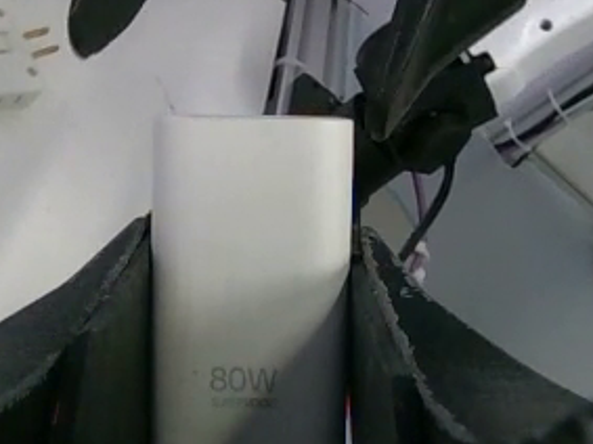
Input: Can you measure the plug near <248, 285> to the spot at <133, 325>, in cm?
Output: 1.9
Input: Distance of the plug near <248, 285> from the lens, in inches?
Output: 4.9
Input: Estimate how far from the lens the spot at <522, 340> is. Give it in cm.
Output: 69.9
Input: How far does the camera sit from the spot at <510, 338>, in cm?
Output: 68.7
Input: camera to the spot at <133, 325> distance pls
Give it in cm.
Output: 11.2
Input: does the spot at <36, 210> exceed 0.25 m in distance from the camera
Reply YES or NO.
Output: YES
